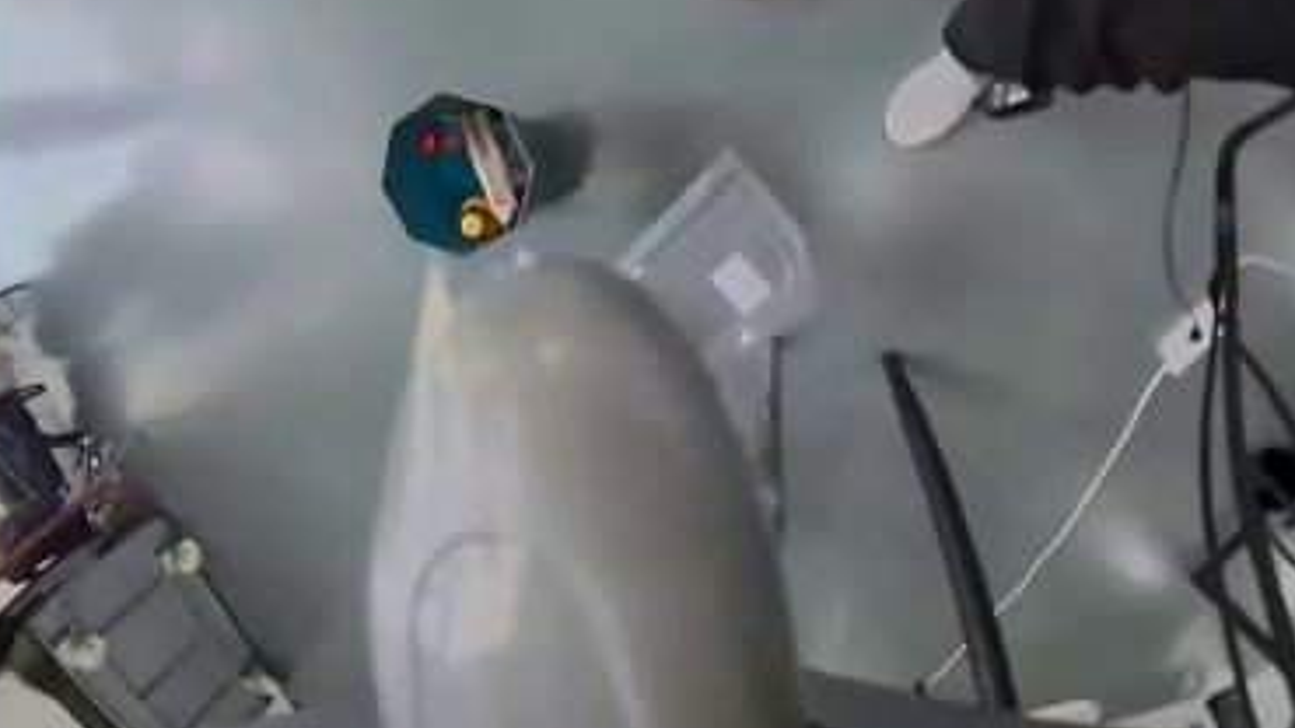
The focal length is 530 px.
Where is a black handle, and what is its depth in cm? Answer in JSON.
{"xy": [946, 523], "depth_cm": 65.0}
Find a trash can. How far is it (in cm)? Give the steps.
Pixel: (456, 169)
Edges: (390, 205), (522, 139)
Size in the image = √((522 − 390)² + (205 − 139)²) = 148 px
Real size ≈ 21.7 cm
Depth = focal length × real size ÷ size in the image = 530 × 21.7 ÷ 148 = 77.7 cm
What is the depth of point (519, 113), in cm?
87.9
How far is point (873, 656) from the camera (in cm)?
135.8
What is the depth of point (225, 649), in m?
1.883
